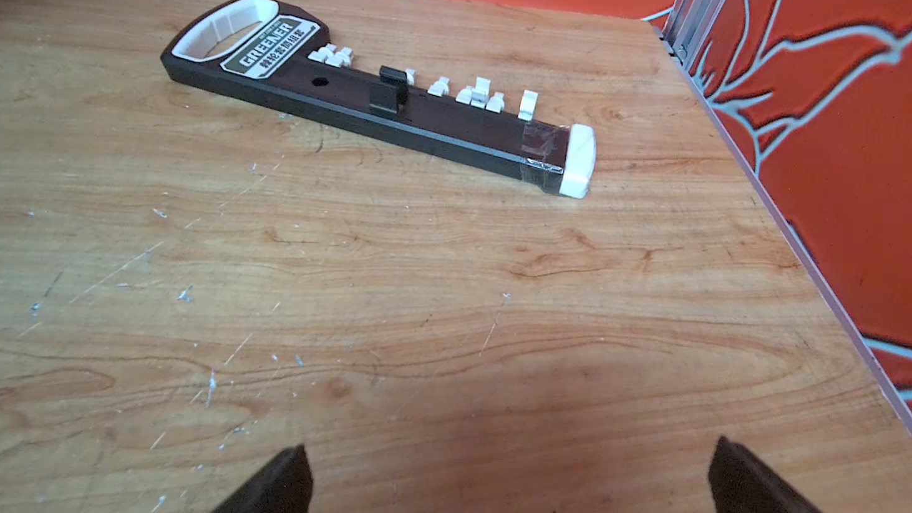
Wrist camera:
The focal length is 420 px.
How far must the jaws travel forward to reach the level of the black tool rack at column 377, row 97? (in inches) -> approx. 7.7in
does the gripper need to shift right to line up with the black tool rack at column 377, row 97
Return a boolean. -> false
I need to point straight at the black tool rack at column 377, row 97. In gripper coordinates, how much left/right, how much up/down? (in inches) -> left: 3.2in; up: 1.6in
